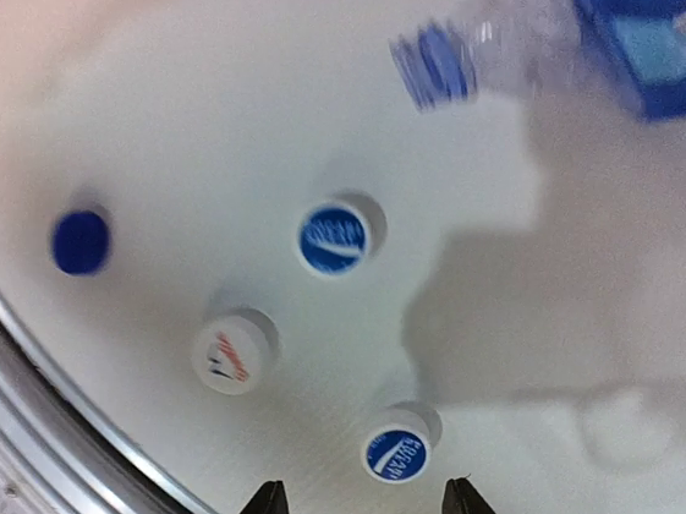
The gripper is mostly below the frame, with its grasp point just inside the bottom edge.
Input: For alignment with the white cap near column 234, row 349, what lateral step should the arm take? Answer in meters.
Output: 0.051 m left
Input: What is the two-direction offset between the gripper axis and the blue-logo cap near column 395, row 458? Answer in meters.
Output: 0.014 m right and 0.045 m down
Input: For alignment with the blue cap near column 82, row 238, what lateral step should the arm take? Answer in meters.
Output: 0.131 m left
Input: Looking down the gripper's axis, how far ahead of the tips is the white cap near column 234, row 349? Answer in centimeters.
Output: 7.4 cm
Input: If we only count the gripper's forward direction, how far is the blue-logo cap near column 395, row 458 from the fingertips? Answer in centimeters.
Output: 5.5 cm
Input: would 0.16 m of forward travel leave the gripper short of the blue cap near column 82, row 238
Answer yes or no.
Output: no
